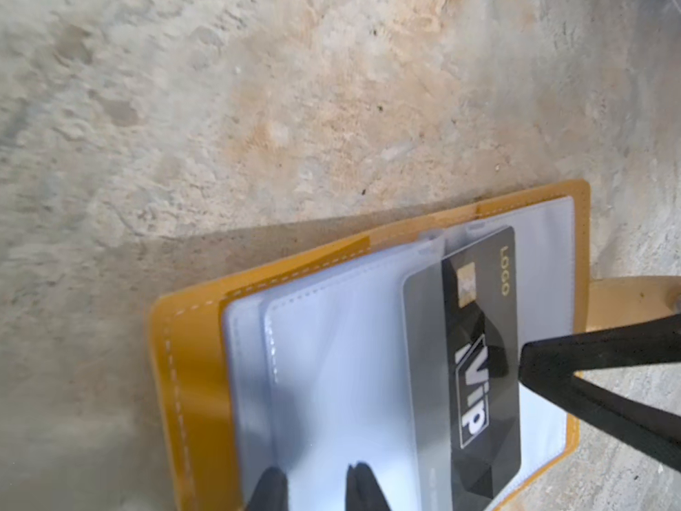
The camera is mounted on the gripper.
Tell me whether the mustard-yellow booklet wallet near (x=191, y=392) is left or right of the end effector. Left.
